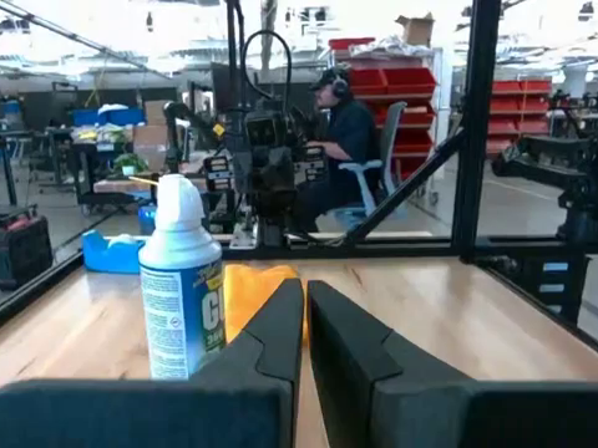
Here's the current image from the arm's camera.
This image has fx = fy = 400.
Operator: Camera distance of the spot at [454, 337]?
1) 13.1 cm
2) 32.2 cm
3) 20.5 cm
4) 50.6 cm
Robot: 4
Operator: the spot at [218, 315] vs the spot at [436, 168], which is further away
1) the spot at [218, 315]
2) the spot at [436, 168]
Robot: 2
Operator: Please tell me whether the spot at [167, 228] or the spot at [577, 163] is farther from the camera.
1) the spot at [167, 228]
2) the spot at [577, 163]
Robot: 2
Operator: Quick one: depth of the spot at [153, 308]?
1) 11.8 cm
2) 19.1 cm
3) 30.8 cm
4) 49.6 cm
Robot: 3
